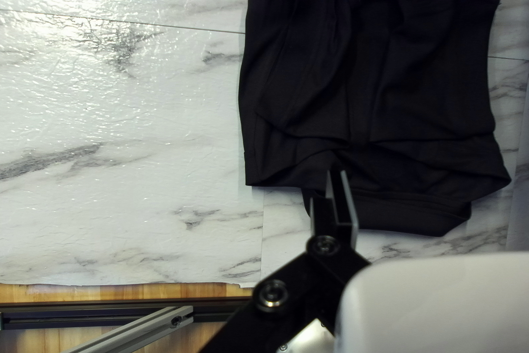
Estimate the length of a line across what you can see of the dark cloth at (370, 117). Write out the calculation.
True size ≈ 27.8 cm
Edges: (240, 117), (493, 117)
Size in the image = 493 - 240 = 253 px
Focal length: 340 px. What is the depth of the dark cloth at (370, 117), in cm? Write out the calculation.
Depth = focal length × true size / size in the image = 340 × 27.8 / 253 = 37.4 cm
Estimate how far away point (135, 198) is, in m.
0.364
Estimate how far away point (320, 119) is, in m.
0.376
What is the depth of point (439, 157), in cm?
37.7
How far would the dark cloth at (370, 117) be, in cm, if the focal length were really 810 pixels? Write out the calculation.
Depth = focal length × true size / size in the image = 810 × 27.8 / 253 = 89.0 cm
